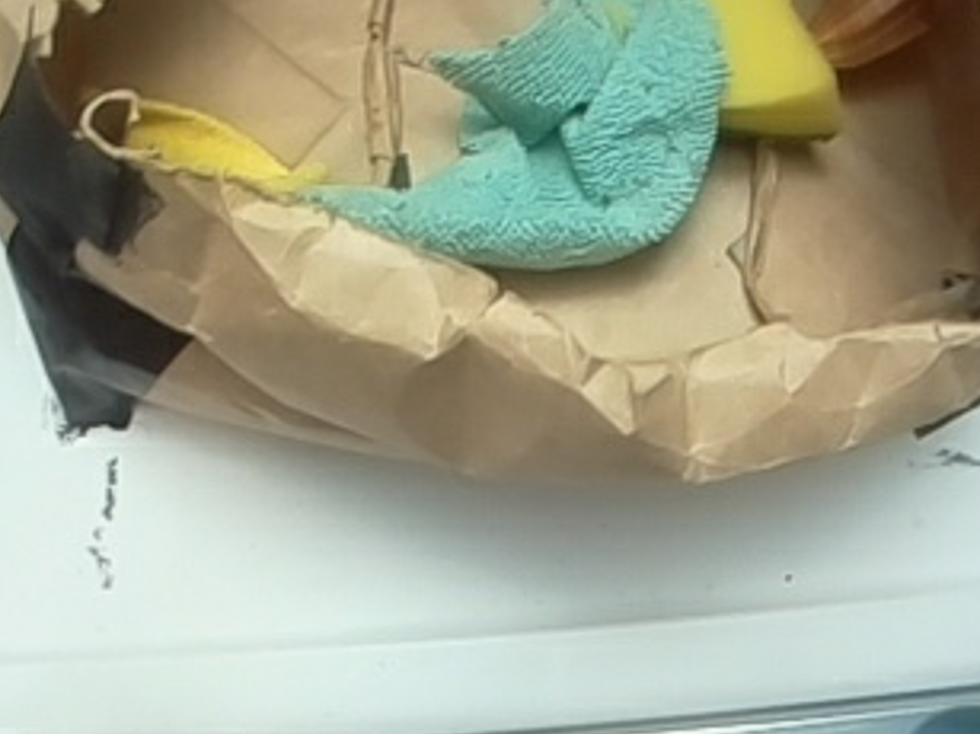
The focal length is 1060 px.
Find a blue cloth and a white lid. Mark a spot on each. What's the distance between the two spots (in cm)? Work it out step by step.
Blue cloth: pixel (579, 135), depth ~ 27.9 cm
White lid: pixel (531, 585), depth ~ 28.9 cm
Difference across the image ~ 12.1 cm
Depth difference = 28.9 - 27.9 = 1.0 cm
Total distance = sqrt(difference across the image**2 + depth difference**2) = sqrt(12.1**2 + 1.0**2) = 12.1 cm
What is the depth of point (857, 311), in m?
0.29
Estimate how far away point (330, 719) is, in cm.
28.7
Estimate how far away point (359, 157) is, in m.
0.30
